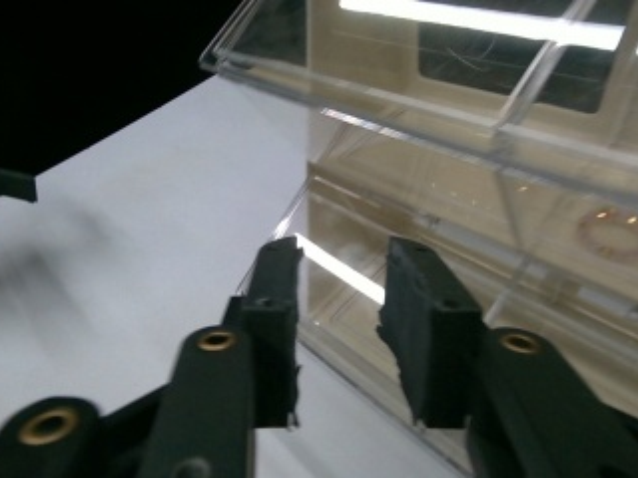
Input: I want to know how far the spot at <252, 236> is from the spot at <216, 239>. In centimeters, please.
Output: approx. 3.7 centimeters
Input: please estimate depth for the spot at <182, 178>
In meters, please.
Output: approx. 0.505 meters
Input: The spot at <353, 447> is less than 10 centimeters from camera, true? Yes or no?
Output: no
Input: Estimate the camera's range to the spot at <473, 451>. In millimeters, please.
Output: approx. 72 millimeters
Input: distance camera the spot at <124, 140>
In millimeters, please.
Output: approx. 602 millimeters
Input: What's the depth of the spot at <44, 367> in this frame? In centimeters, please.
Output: approx. 34.5 centimeters
